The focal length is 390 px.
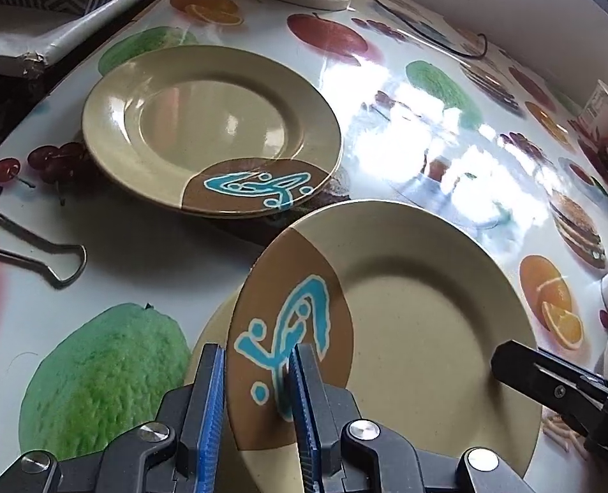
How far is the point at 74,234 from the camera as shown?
0.16 m

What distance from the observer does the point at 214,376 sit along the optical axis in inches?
3.97

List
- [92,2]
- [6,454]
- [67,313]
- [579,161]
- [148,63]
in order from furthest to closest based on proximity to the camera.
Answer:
1. [579,161]
2. [92,2]
3. [148,63]
4. [67,313]
5. [6,454]

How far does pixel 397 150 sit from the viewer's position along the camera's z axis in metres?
0.27

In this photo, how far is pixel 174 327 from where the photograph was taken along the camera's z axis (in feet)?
0.52

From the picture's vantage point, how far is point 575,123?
52.4 cm

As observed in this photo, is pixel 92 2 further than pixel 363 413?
Yes

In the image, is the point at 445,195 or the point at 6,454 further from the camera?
the point at 445,195

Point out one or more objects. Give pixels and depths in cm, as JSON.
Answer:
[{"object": "black binder clip", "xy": [1, 237], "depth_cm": 14.8}, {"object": "tan plate", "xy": [212, 129], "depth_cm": 21.4}]

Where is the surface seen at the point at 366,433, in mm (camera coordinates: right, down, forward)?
(14, 40, 77)

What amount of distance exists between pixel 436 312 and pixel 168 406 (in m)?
0.12

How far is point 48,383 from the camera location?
12.6 cm

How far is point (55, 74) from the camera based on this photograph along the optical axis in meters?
0.27

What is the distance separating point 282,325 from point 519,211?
25.2cm

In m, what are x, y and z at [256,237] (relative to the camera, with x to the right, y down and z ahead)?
(-0.024, -0.004, 0.195)

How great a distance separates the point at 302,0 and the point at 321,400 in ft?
1.36

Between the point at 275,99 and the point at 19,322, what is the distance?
7.77 inches

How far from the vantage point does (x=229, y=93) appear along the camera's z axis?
236mm
